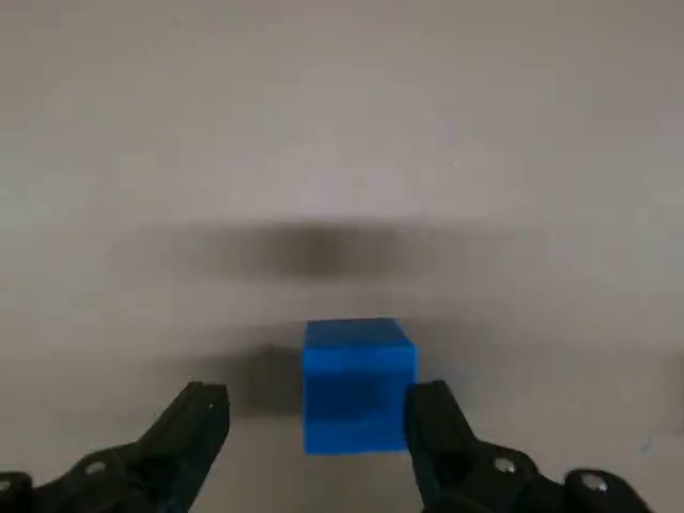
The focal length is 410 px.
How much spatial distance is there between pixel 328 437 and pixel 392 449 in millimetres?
28

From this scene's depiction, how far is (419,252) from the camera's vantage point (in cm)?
22.2

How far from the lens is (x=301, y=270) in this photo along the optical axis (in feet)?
0.72

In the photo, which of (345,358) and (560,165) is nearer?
(345,358)

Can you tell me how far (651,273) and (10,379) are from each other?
35.4cm

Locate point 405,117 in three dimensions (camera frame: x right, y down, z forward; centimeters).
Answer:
(3.1, -7.5, 21.5)

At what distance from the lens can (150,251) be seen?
217 mm

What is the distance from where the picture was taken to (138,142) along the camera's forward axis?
0.21 meters

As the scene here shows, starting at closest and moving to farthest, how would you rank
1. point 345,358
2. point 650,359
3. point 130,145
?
point 345,358 < point 130,145 < point 650,359

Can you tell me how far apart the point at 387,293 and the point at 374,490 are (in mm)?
113

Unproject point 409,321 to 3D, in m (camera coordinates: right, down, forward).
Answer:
(0.035, 0.033, 0.225)

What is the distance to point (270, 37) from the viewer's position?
0.21 meters

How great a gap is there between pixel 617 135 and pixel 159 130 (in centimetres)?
24.1

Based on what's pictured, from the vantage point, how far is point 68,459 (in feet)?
0.74

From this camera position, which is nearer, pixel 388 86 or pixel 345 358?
pixel 345 358

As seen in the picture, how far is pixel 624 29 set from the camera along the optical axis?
0.21m

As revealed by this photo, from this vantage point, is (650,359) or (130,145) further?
(650,359)

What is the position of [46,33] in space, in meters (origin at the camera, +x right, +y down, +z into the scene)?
(-0.149, -0.114, 0.205)

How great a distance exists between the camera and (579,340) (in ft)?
0.75

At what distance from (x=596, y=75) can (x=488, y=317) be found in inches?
5.55

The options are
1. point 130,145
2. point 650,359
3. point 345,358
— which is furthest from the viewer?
point 650,359

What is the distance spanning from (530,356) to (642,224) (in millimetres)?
95

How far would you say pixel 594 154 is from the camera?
220 mm
